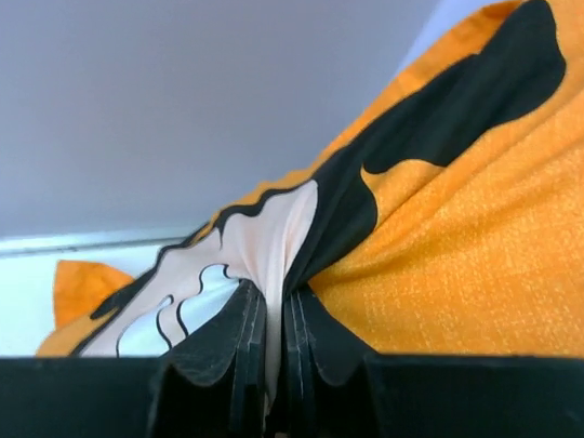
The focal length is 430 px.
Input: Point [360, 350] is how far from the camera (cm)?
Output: 8.2 cm
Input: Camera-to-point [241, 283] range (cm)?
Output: 12.9 cm
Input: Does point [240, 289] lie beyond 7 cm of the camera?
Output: yep
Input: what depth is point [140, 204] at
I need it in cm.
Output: 61.2 cm
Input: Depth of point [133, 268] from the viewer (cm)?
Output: 62.5 cm
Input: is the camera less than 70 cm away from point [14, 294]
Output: yep
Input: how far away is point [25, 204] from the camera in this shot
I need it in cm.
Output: 54.5 cm
